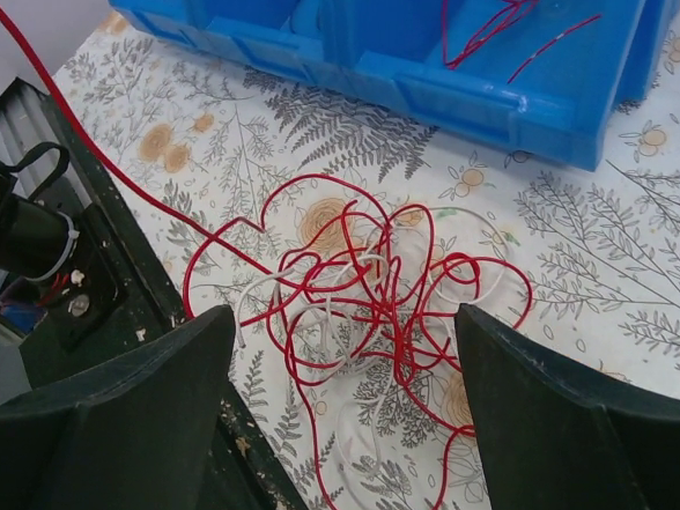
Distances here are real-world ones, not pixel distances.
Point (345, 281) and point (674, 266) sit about 171 millimeters from each other.
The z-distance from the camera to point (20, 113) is 574 millimeters.
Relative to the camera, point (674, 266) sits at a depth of 209 millimeters.
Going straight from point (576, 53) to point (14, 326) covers 497 millimeters.
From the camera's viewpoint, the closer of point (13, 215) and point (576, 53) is point (576, 53).
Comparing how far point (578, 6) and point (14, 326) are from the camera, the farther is point (14, 326).
